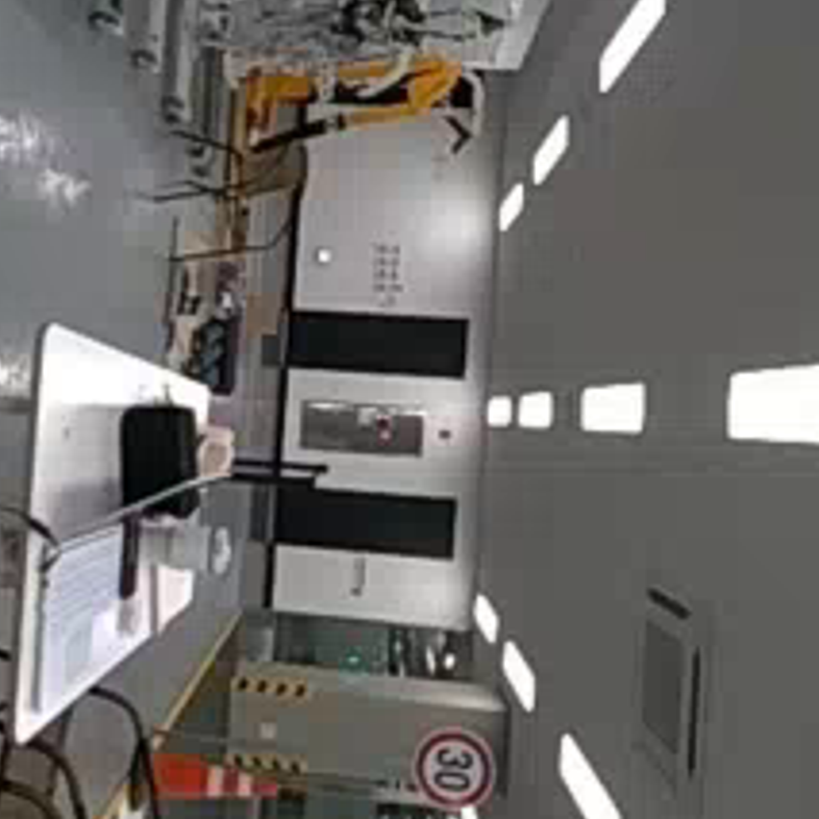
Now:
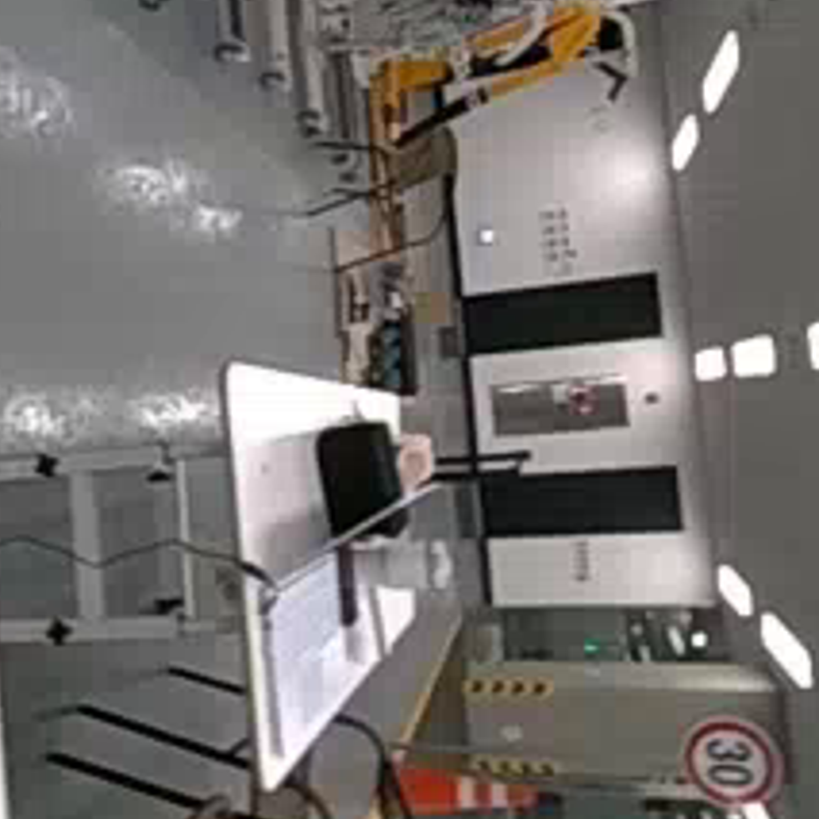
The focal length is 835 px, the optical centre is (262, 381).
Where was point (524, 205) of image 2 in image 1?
[362, 234]
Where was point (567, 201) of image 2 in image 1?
[401, 238]
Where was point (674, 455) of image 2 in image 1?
[456, 489]
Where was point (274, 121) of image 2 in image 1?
[138, 100]
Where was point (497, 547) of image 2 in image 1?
[284, 554]
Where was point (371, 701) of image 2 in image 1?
[137, 683]
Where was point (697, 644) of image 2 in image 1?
[447, 664]
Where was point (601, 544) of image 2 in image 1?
[377, 562]
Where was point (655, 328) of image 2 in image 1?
[459, 371]
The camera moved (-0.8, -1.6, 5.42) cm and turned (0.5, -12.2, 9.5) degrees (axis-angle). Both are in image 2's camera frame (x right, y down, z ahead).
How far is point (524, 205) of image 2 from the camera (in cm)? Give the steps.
In image 1: (362, 234)
Lens distortion: small
With the camera's turn undone = (362, 234) rotated by (-0.5, 12.2, -9.5) degrees = (522, 204)
Parallax in x = 522 − 524 = -2 px, too small to triangulate
Estimated depth ≈ 857.5 cm
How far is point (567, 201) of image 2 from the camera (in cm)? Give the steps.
In image 1: (401, 238)
Lens distortion: small
With the camera's turn undone = (401, 238) rotated by (-0.5, 12.2, -9.5) degrees = (565, 200)
Parallax in x = 565 − 567 = -2 px, too small to triangulate
Estimated depth ≈ 843.2 cm
